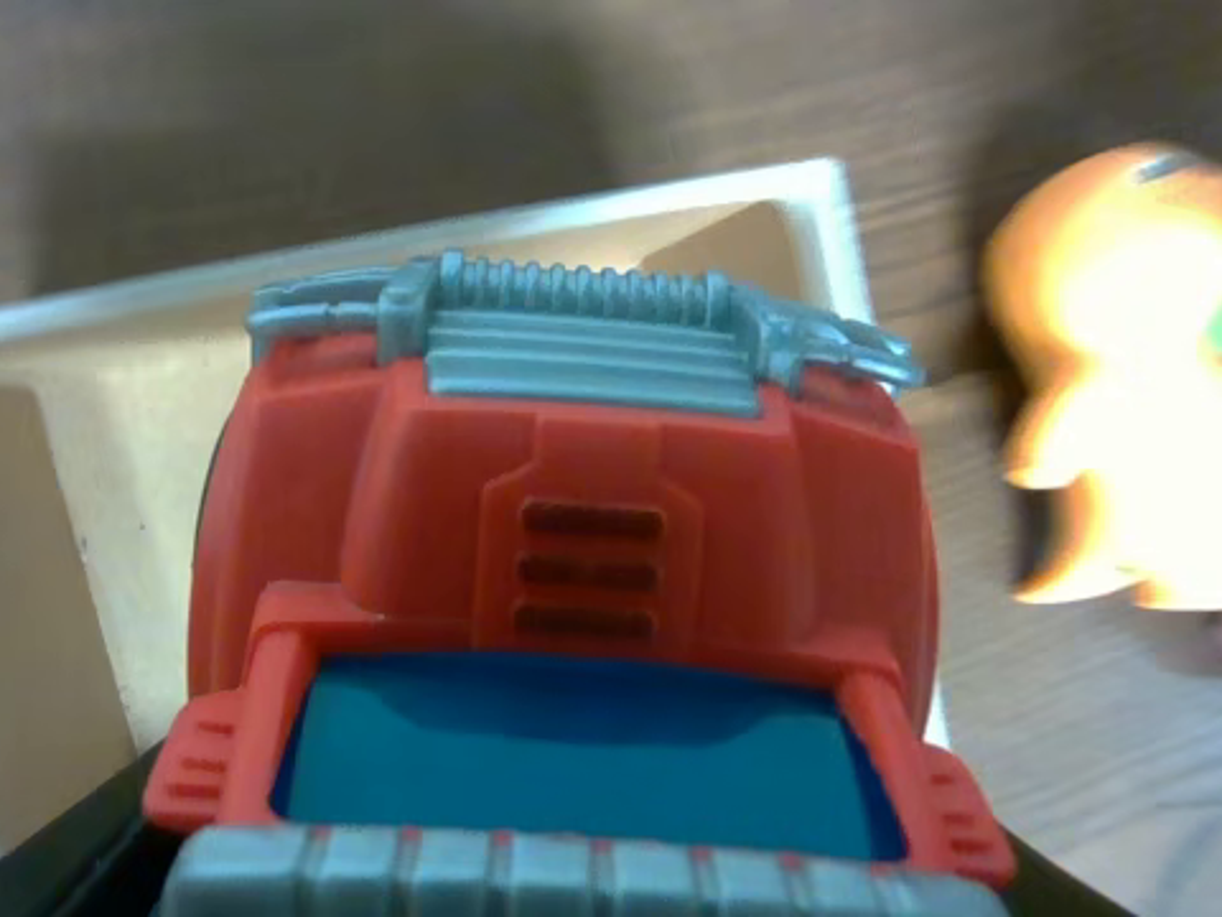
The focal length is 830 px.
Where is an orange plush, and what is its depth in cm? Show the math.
Position in the image: (1157, 444)
Opposite edges: (1124, 149), (1170, 608)
Apparent span = sqrt((1170 - 1124)^2 + (608 - 149)^2) = 461 px
Physical span ≈ 14.2 cm
Distance from the camera = focal length * physical span / apparent span = 830 * 14.2 / 461 = 25.6 cm
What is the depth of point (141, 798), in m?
0.070
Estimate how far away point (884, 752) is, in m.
0.068
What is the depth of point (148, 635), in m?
0.239
